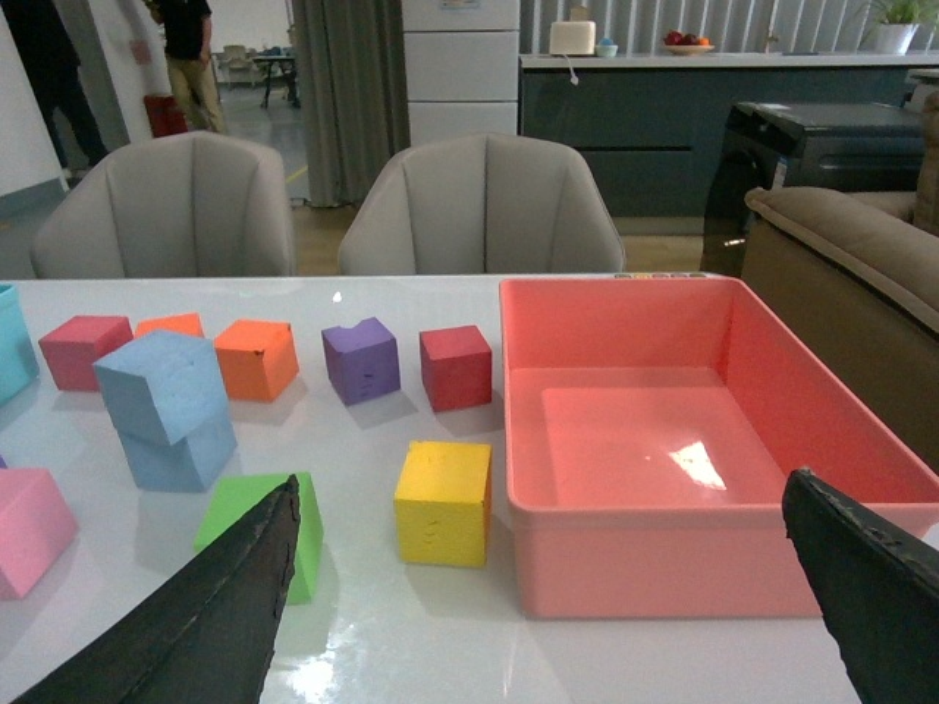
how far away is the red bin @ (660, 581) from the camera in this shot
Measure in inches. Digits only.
14

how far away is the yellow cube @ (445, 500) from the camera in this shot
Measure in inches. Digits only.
15

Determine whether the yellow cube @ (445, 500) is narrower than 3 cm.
No.

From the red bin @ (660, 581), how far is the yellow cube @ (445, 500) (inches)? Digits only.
6

